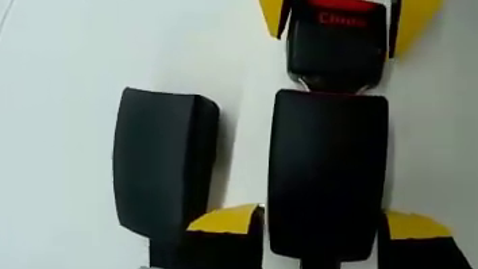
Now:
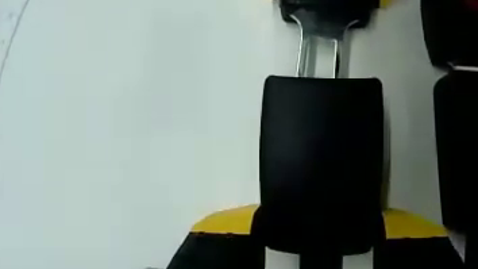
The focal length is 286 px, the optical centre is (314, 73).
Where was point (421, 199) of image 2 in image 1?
hidden
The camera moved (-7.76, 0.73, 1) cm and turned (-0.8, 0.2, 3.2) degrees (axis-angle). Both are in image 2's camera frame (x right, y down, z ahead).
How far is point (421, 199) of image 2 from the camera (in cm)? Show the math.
Match in image 1: hidden, so can't triangulate
Estimated depth ≈ 12.0 cm
